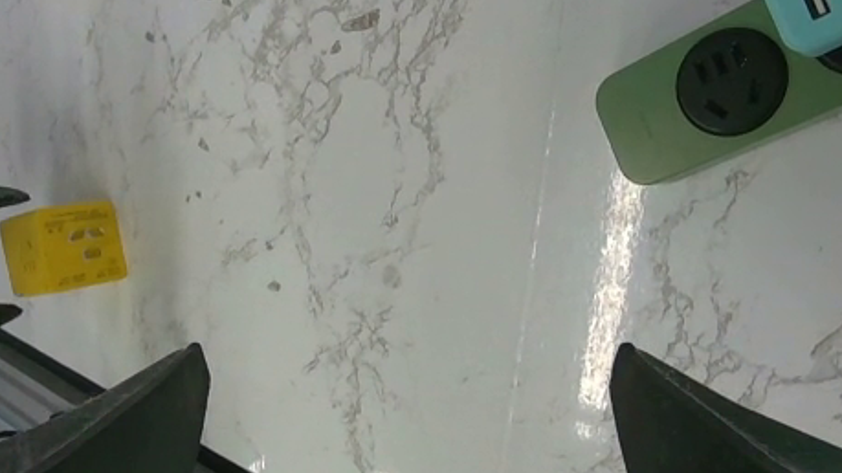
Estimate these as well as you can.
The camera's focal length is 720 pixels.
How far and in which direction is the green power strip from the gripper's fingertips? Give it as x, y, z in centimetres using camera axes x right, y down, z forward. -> 9.3, -6.5, 11.9
